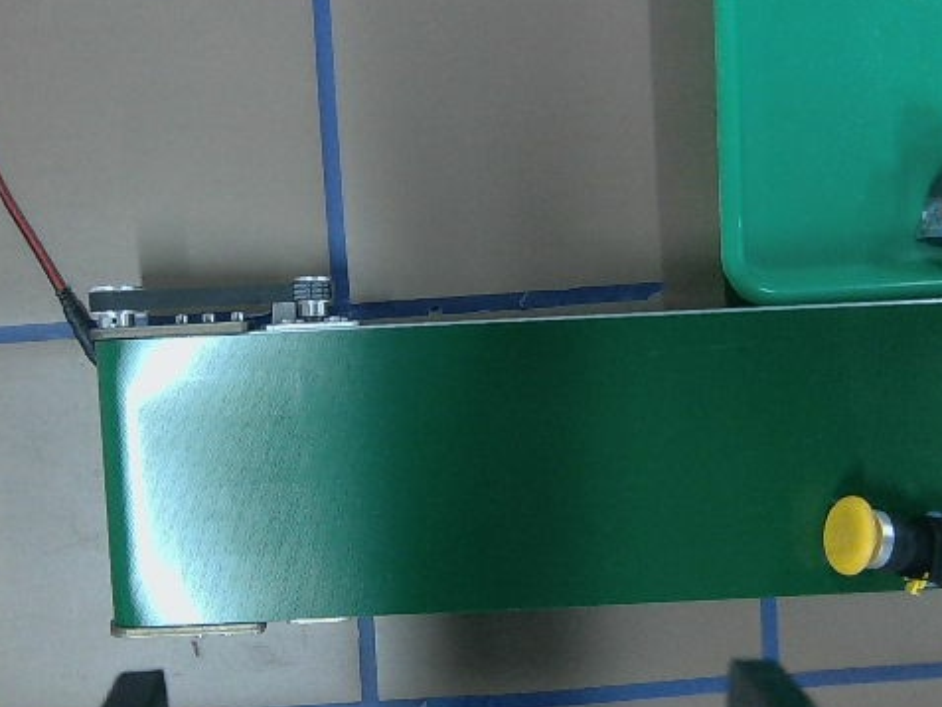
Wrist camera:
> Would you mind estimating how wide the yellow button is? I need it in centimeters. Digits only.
2.7
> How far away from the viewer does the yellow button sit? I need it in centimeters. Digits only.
44.7
